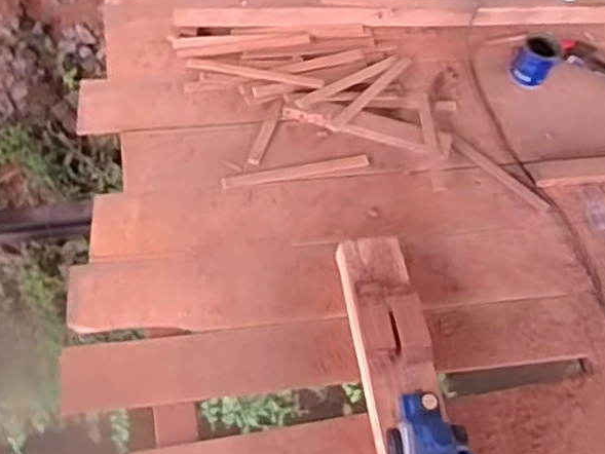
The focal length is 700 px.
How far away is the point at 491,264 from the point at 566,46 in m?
0.799

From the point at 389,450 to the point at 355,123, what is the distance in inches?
34.56

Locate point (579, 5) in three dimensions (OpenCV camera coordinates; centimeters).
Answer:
(84.1, -67.5, 213.9)

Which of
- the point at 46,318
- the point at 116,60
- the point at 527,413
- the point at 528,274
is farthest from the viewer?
the point at 46,318

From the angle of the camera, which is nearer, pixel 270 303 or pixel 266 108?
pixel 270 303

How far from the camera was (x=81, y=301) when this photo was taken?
1571 mm

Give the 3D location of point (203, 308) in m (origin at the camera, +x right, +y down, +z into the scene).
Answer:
(-0.226, 0.185, 1.592)

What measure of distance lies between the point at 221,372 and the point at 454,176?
0.780m

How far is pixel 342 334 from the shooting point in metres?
1.626

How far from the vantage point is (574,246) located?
1.747m

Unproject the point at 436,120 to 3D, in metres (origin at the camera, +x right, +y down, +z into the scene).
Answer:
(0.365, -0.293, 1.930)

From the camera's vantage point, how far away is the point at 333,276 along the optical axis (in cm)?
169.4

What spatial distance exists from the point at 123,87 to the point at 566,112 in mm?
1257

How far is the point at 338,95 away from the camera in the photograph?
6.259 ft

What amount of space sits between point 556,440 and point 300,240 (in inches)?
27.08

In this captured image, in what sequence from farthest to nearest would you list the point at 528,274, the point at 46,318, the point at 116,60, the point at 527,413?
the point at 46,318, the point at 116,60, the point at 528,274, the point at 527,413

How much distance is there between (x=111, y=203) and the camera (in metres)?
1.706

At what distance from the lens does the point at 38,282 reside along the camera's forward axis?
270.4 centimetres

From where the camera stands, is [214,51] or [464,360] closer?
[464,360]

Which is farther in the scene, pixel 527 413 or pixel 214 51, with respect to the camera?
pixel 214 51

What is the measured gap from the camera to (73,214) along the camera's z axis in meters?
1.793

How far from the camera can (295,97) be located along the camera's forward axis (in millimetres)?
1880

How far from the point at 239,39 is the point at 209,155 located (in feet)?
1.354
